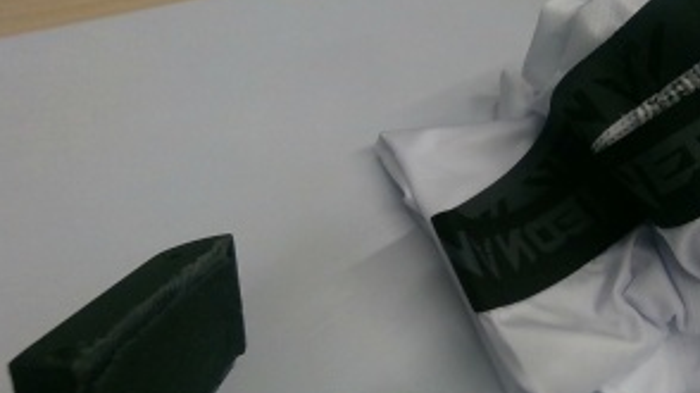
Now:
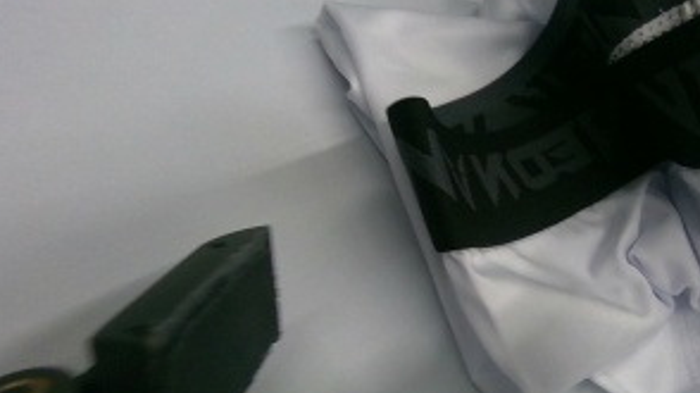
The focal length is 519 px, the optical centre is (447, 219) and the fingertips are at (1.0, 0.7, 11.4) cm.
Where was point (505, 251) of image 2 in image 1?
[526, 304]
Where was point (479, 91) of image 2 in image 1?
[501, 180]
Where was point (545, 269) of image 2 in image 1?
[557, 314]
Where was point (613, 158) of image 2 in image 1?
[608, 219]
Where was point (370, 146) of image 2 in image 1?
[423, 235]
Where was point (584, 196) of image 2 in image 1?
[587, 252]
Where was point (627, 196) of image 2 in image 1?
[620, 248]
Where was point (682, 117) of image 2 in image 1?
[643, 193]
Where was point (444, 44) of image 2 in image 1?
[471, 147]
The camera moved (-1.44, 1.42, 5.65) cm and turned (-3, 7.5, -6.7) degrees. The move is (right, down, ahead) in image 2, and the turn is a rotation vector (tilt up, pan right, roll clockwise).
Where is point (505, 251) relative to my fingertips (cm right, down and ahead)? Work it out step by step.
Match in image 1: (526, 304)
Lens distortion: small
Corrected for the turn = (526, 304) rotated by (3, -7.5, 6.7) degrees = (449, 280)
Parallax in x = 449 − 505 = -56 px
Pixels from centre = 449 − 447 = 2 px
Depth = (focal length × move right − pixels from centre × move ahead) / parallax = (519 × (-1.44) − 2 × 5.65) / (-56) = (-747.36 − 11.3) / (-56) = -758.66 / (-56) = 13.5 cm
Right of the camera = (x − centre x) × depth / focal length = (505 − 447) × 13.5 / 519 = 1.5 cm
Down from the camera = (y − centre y) × depth / focal length = (251 − 219) × 13.5 / 519 = 0.8 cm
Offset = (right, down, depth) − fingertips = (1.5, 0.8, 13.5) − (1.0, 0.7, 11.4) = (0.5, 0.1, 2.1) cm
Between the fingers? no
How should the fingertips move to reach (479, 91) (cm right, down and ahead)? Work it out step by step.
Match in image 1: (501, 180)
Lens distortion: small
Corrected for the turn = (501, 180) rotated by (3, -7.5, 6.7) degrees = (439, 155)
Parallax in y = 155 − 91 = 64 px
Pixels from centre = 155 − 219 = -64 px
Depth = (focal length × move down − pixels from centre × move ahead) / parallax = (519 × 1.42 − (-64) × 5.65) / 64 = (736.98 − (-361.6)) / 64 = 1098.58 / 64 = 17.2 cm
Right of the camera = (x − centre x) × depth / focal length = (479 − 447) × 17.2 / 519 = 1.1 cm
Down from the camera = (y − centre y) × depth / focal length = (91 − 219) × 17.2 / 519 = -4.2 cm
Offset = (right, down, depth) − fingertips = (1.1, -4.2, 17.2) − (1.0, 0.7, 11.4) = (0.1, -4.9, 5.8) cm
Between the fingers? no
